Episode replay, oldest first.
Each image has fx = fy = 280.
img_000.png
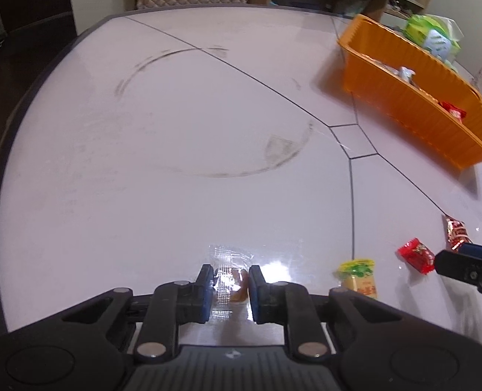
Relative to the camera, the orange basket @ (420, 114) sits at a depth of 0.29 meters.
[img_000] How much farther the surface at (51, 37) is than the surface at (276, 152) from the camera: 1.37 meters.
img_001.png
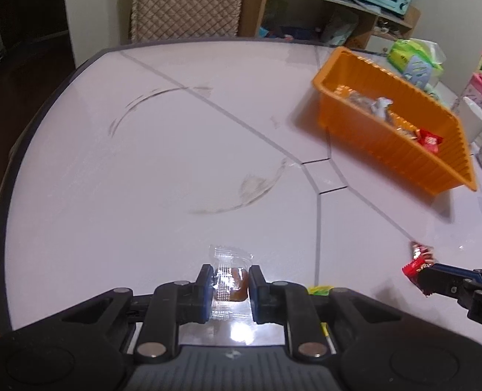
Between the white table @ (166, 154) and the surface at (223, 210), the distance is 0.10 meters.
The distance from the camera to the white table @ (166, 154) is 0.30 meters.
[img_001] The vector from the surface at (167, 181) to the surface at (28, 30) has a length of 2.96 meters.
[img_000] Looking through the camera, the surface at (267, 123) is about 0.27 meters away.
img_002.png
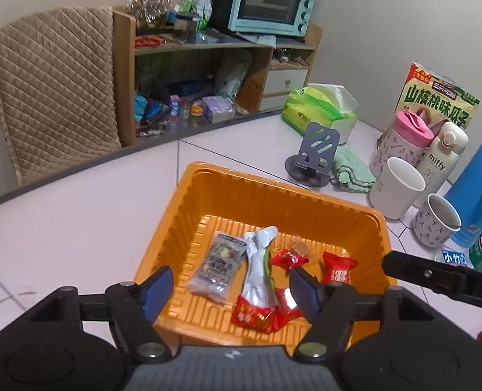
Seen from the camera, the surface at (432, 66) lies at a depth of 0.83 meters.
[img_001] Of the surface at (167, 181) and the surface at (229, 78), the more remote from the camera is the surface at (229, 78).
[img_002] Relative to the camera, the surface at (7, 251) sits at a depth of 0.27 meters.
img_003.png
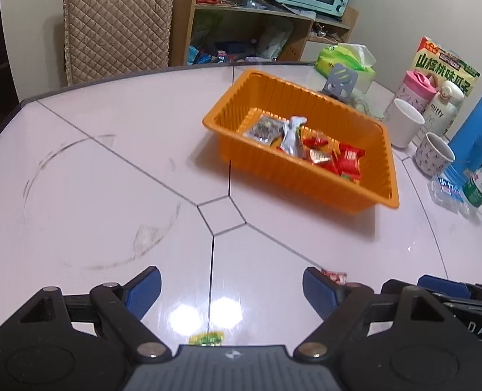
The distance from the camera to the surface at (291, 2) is 1.03 meters.
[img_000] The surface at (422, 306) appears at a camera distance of 0.20 meters.
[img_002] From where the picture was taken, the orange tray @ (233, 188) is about 0.36 meters away.
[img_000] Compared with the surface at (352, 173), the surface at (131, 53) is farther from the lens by 0.06 meters.
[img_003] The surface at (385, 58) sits 1.14 meters from the camera.
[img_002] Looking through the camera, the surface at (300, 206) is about 0.36 meters away.
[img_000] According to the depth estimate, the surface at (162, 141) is 0.24 meters from the camera.
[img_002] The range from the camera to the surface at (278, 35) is 1.13 meters.
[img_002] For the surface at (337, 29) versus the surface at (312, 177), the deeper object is the surface at (337, 29).
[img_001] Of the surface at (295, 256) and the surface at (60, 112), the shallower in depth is the surface at (295, 256).
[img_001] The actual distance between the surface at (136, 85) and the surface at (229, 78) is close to 0.15 meters.
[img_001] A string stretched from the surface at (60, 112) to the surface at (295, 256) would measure 0.36 meters.
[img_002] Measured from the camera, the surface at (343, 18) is 1.01 meters away.
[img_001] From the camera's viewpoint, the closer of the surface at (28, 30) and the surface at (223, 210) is the surface at (223, 210).
